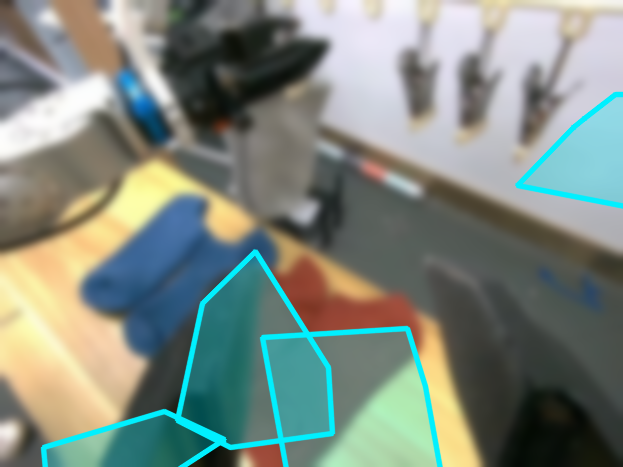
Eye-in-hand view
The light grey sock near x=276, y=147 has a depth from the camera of 36.4 cm.
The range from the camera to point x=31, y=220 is 21.9 cm.
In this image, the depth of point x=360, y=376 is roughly 32.9 cm.
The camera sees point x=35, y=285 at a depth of 43.4 cm.
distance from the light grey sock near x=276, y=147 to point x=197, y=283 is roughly 16.9 cm
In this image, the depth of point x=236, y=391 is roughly 7.0 cm.
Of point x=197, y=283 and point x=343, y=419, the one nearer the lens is point x=343, y=419.
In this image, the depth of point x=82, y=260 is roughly 45.2 cm.
